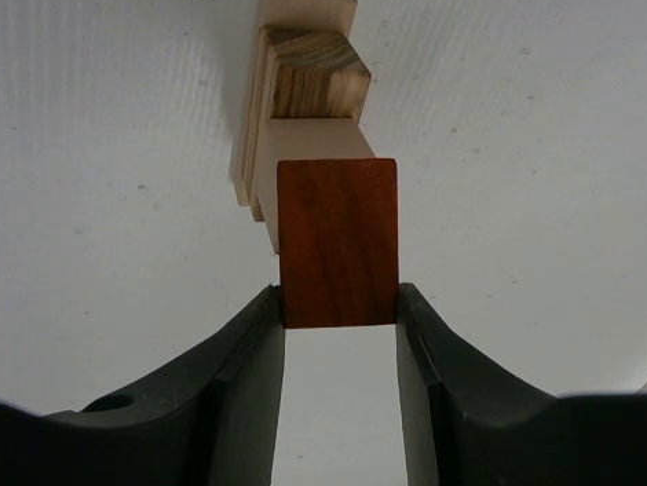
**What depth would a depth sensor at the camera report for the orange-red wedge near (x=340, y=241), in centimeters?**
13.5

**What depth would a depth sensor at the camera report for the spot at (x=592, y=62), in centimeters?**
23.7

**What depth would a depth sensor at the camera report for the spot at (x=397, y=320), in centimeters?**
13.7

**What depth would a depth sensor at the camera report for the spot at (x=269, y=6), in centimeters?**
17.2

